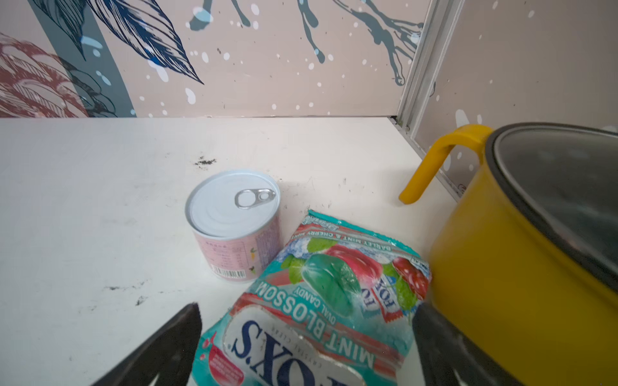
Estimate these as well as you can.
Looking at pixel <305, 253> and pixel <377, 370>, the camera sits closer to pixel <377, 370>.
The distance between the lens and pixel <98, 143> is 336 millimetres.
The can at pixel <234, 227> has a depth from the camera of 156 millimetres.
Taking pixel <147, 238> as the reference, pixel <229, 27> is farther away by 155 millimetres.
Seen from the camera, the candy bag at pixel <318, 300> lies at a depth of 146 millimetres.
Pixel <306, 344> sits 130 millimetres from the camera.
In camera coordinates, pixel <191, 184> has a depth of 281 millimetres.
